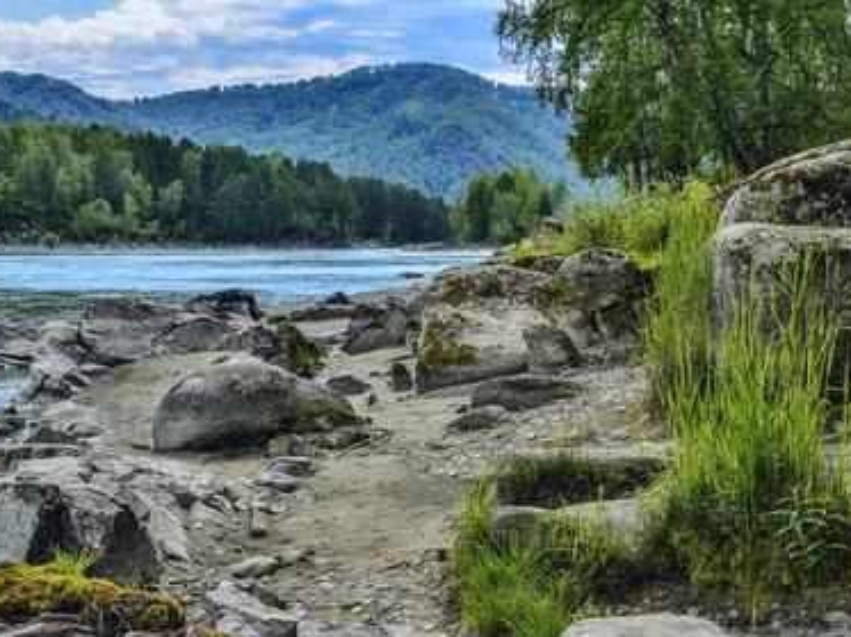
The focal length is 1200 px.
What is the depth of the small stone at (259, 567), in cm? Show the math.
Opposite edges: (230, 573), (281, 562)
Real size: about 37.7 cm
Apparent size = sqrt((281 - 230)^2 + (573 - 562)^2) = 52 px
Distance from the camera = focal length * real size / apparent size = 1200 * 37.7 / 52 = 870.0 cm
